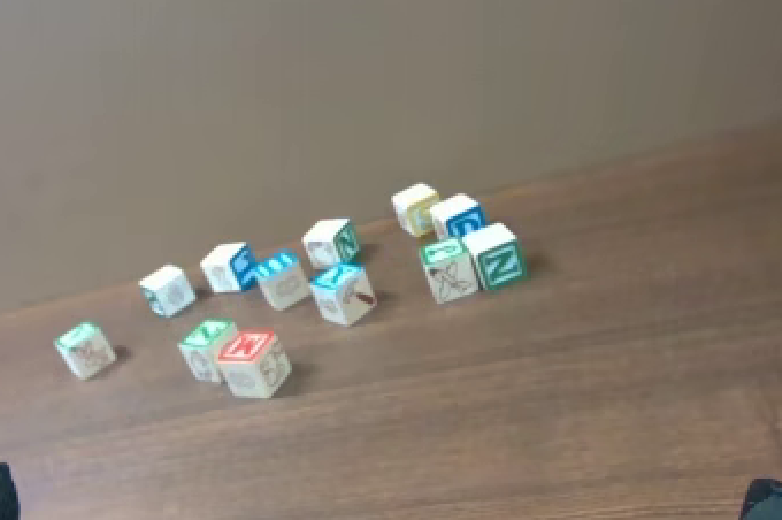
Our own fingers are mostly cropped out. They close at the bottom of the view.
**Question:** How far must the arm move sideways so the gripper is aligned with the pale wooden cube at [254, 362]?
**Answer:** left by 3.0 in

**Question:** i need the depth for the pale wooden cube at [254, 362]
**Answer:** 17.8 in

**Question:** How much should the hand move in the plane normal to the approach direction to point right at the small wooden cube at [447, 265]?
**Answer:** right by 1.7 in, down by 5.7 in

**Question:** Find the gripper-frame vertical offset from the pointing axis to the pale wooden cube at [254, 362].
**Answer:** down by 7.2 in

